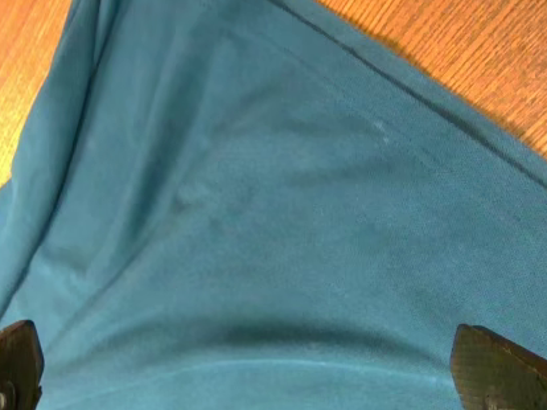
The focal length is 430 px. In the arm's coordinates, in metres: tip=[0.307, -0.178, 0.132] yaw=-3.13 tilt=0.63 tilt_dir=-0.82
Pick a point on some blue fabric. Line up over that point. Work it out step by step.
Blue fabric: at (267, 212)
Going straight down, the gripper lands at: (378, 259)
Error right in the image ≈ -0.064 m
Error up in the image ≈ 0.024 m
Image right, in the arm's axes = (cos(yaw), sin(yaw)) = (cos(-3.13), sin(-3.13)) = (-1.000, -0.012)
Image up, in the arm's axes = (-sin(yaw), cos(yaw)) = (0.012, -1.000)
Move = error right × image right + error up × image up = -0.064 × (-1.000, -0.012) + 0.024 × (0.012, -1.000) = (0.064, -0.023) m
Target = tip + move = (0.307, -0.178) + (0.064, -0.023) = (0.371, -0.201) m
Length of the move = √(0.064² + (-0.023)²) = 0.068 m
Lined up to begin with (within 0.02 m)? 0.068 ≥ 0.02, so no
